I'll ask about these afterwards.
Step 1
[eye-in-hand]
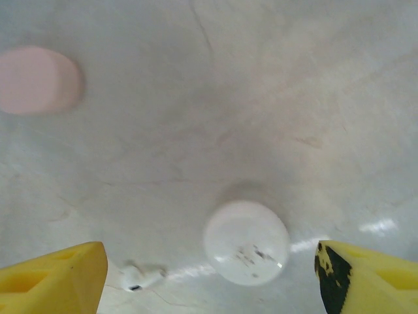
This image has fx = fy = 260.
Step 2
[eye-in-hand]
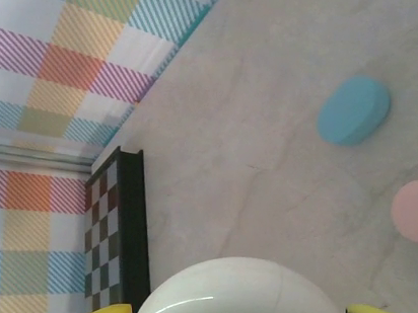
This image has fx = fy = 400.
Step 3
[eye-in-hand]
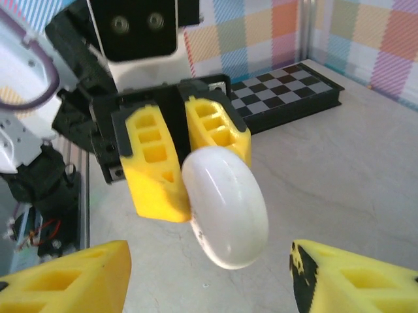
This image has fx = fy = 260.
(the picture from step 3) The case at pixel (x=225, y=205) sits 0.08 metres from the camera.
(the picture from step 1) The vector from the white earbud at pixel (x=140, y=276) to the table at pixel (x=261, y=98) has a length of 0.15 metres.
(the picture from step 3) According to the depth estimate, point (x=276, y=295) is 0.33 metres from the camera.
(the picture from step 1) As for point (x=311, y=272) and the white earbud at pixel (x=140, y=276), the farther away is the white earbud at pixel (x=140, y=276).
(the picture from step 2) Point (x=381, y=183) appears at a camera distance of 0.30 metres.
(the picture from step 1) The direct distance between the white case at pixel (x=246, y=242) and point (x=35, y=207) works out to 0.18 metres.
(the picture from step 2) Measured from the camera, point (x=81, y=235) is 0.89 metres away.
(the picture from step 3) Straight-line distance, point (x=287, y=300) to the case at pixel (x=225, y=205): 0.31 metres.
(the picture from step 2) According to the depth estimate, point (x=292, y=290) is 0.08 metres from the camera.
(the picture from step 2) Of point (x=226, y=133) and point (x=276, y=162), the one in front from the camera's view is point (x=276, y=162).
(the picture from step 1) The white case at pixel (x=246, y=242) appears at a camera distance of 0.14 metres.
